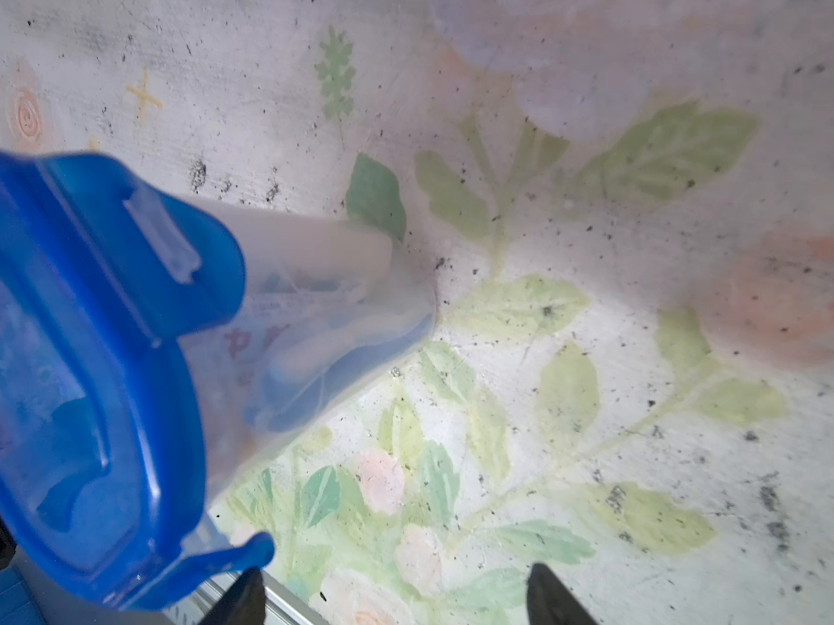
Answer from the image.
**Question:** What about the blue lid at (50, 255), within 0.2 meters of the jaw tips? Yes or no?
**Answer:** yes

